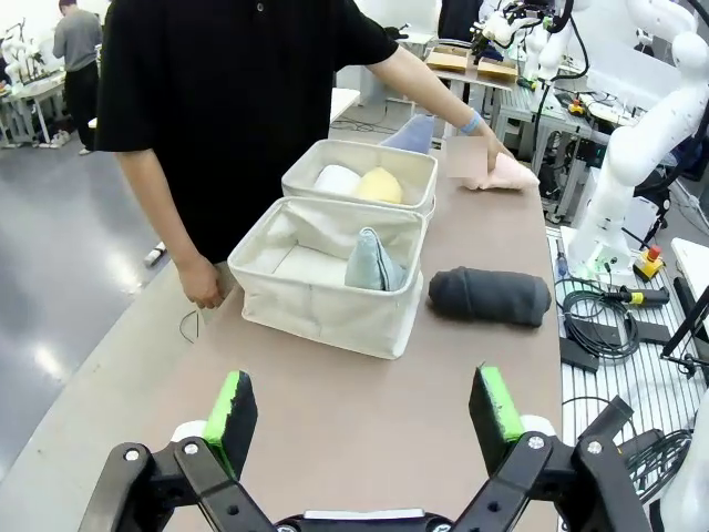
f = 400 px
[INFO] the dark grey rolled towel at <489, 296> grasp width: 90 millimetres
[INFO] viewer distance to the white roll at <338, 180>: 866 millimetres
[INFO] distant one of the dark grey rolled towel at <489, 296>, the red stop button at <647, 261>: the red stop button
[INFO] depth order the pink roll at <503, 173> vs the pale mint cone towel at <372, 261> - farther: the pink roll
